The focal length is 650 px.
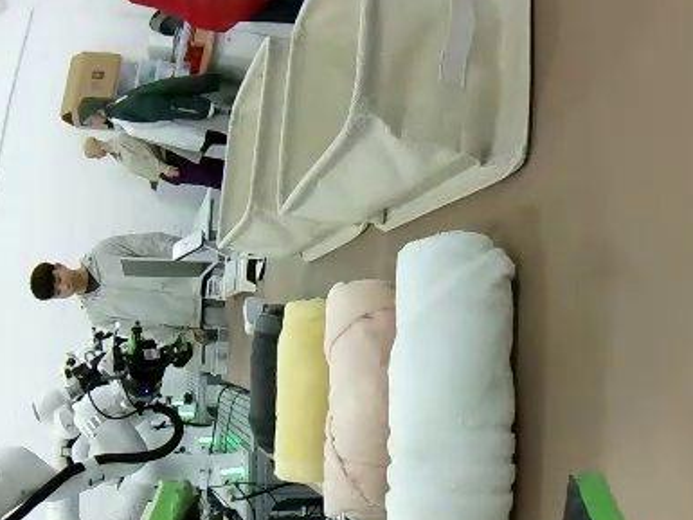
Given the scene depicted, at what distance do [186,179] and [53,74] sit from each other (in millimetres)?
1526

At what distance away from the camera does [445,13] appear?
436 millimetres

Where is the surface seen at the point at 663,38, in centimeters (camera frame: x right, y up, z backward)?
(17.4, 12.8, -32.1)

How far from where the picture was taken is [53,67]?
494.9cm

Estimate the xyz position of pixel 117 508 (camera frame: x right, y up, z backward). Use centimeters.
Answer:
(-82.7, -86.1, -210.3)

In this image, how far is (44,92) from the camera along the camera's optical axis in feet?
16.077

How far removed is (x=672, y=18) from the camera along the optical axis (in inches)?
12.35

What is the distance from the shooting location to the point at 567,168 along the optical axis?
398 mm

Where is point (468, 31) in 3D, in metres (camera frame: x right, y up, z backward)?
(0.084, 0.164, -0.440)

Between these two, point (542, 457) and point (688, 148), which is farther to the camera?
point (542, 457)

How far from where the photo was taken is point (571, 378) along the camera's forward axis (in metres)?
0.368

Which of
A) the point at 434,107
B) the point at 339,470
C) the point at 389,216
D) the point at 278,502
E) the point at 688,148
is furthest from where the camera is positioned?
the point at 278,502

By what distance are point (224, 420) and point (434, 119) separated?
2587mm

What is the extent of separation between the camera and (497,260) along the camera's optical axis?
418mm

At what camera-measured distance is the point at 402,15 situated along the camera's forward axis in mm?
419

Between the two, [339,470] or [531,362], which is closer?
[531,362]

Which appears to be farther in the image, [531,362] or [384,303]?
[384,303]

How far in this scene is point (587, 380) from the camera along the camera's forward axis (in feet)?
1.163

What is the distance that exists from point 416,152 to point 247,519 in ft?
6.447

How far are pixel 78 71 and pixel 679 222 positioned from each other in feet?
17.670

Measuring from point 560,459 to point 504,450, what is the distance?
0.138 feet

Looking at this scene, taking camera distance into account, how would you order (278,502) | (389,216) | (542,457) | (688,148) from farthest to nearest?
1. (278,502)
2. (389,216)
3. (542,457)
4. (688,148)

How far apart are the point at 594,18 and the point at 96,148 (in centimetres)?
513.4
